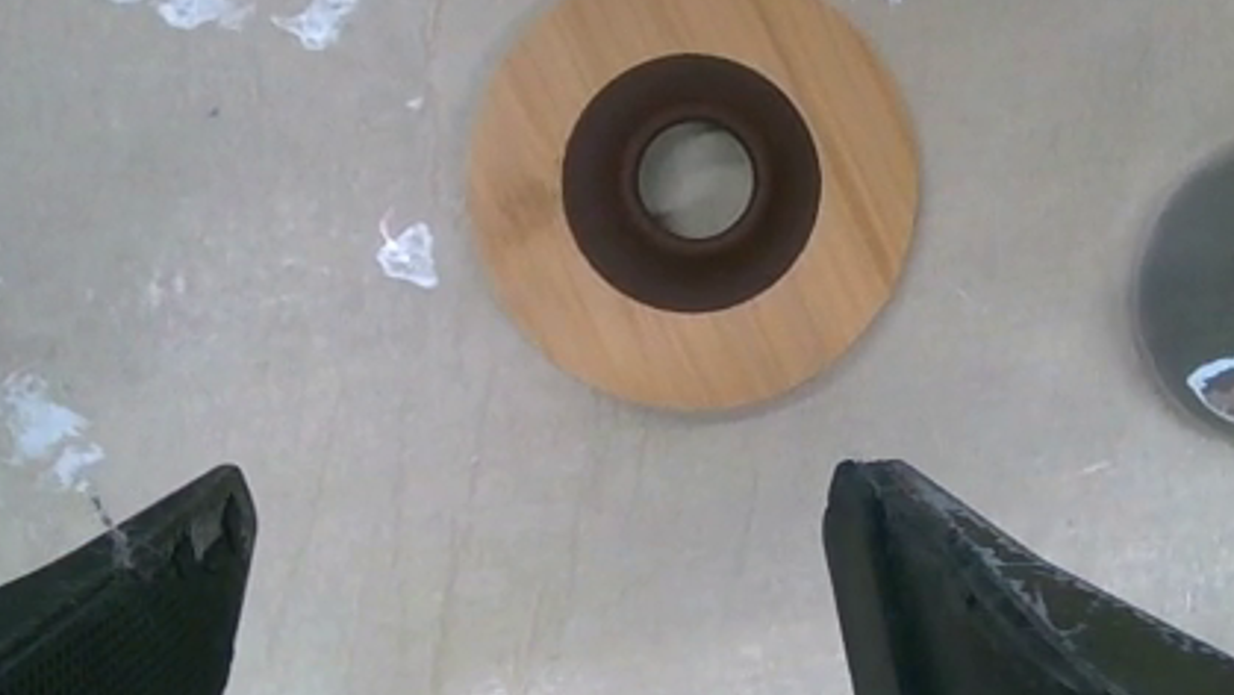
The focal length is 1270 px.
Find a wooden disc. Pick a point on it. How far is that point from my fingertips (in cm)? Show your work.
Where the fingertips would meet: pixel (565, 491), depth ≈ 14.8 cm
Wooden disc: pixel (687, 42), depth ≈ 33.7 cm
Forward = object depth − fingertip depth = 33.7 − 14.8 = 18.9 cm
Right of the fingertips ≈ 2.3 cm
Down from the fingertips ≈ -8.7 cm
Distance = √(forward² + right² + down²) = √(18.9² + 2.3² + (-8.7)²) = 20.9 cm
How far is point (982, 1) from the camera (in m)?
0.35
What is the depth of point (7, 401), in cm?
34.2
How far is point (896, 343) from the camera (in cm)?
35.0
